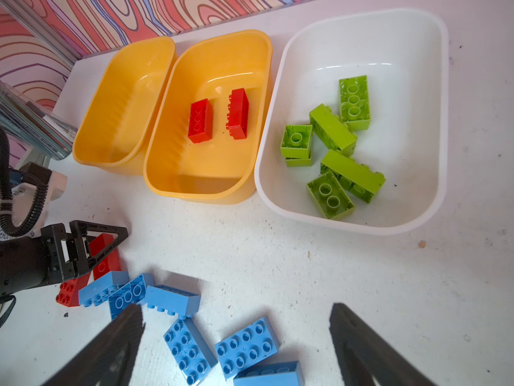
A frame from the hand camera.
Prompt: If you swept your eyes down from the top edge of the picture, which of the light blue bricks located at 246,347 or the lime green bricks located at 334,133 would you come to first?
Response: the lime green bricks

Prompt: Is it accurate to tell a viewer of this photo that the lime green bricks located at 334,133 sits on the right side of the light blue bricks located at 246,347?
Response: yes

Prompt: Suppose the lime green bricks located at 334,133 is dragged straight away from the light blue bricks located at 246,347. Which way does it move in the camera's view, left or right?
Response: right

